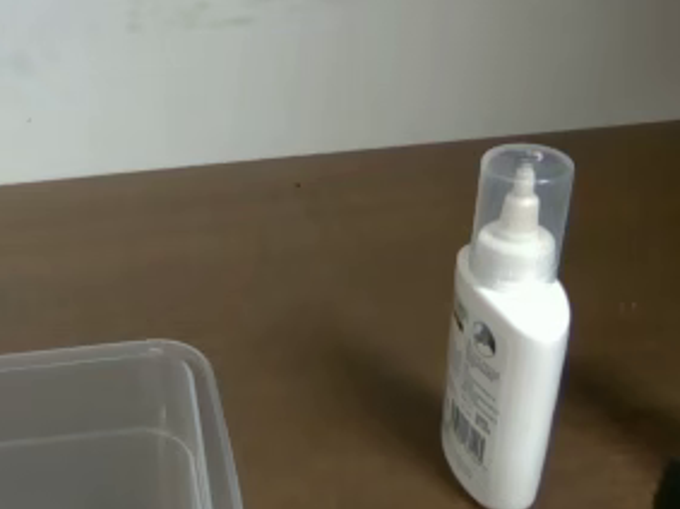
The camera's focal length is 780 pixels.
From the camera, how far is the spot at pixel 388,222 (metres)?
0.539 m
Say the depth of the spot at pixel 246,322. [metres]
0.434 m
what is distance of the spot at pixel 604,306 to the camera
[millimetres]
458 mm
